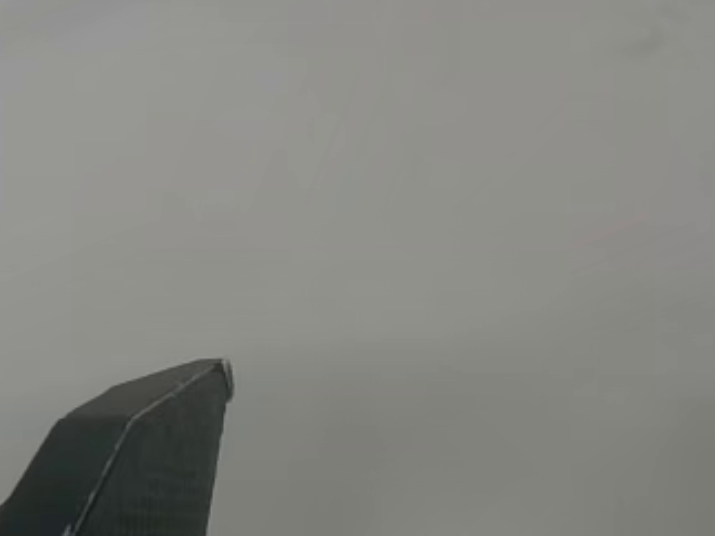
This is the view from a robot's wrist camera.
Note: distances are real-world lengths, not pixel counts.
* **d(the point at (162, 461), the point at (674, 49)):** 5.5 in
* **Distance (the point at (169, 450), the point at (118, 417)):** 0.3 in
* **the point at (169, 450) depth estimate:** 3.2 in
